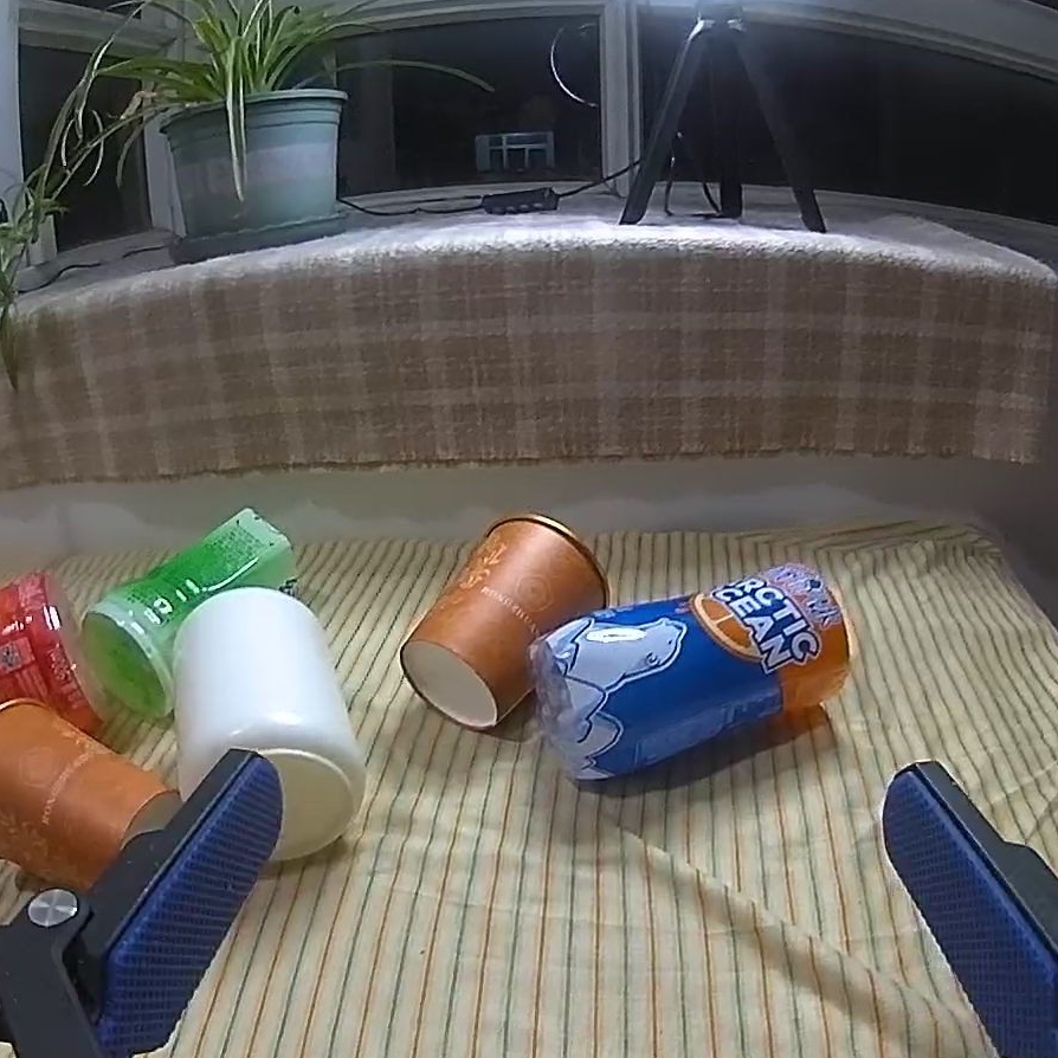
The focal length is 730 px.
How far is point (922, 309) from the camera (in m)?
0.39
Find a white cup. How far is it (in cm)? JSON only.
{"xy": [264, 717], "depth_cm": 23.0}
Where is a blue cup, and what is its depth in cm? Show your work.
Position in the image: (690, 682)
Edge pixels: (668, 599), (715, 741)
Apparent span = √((715 - 668)² + (741 - 599)²) = 150 px
Actual span ≈ 6.1 cm
Depth = focal length · actual span / apparent span = 730 · 6.1 / 150 = 29.7 cm
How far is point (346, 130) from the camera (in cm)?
103.2
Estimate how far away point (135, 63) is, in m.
0.36
